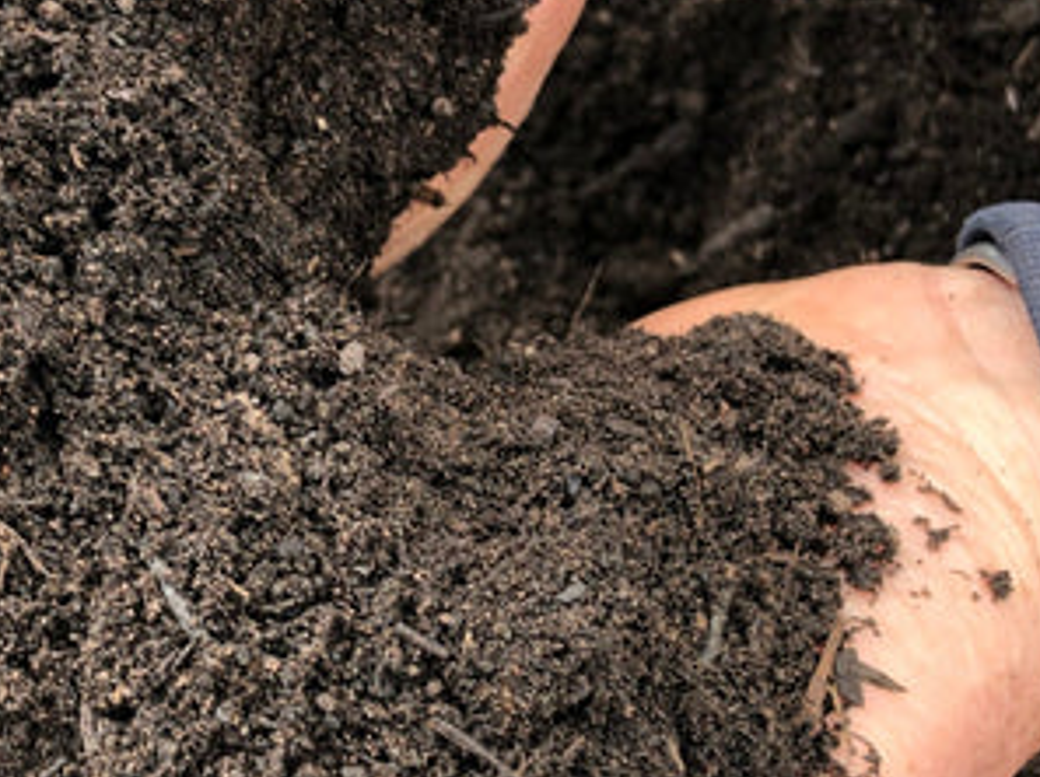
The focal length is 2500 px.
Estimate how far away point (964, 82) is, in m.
0.49
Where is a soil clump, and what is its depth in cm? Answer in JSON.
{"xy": [131, 435], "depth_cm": 33.1}
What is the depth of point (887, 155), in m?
0.49
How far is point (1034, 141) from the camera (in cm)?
48.9
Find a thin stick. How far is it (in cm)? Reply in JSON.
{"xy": [824, 666], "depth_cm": 34.7}
